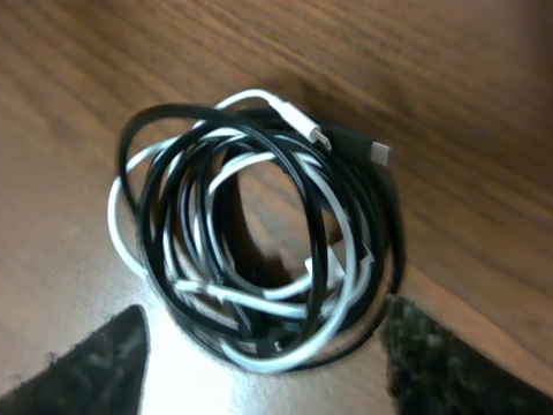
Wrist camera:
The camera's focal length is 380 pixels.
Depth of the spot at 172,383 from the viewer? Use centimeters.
approx. 18.9 cm

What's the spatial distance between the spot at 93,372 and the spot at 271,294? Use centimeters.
approx. 10.0 cm

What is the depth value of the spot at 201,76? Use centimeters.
approx. 17.9 cm

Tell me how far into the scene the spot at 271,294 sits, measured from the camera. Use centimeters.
approx. 16.1 cm

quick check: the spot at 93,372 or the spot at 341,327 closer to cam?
the spot at 93,372

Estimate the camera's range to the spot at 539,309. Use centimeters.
approx. 16.2 cm

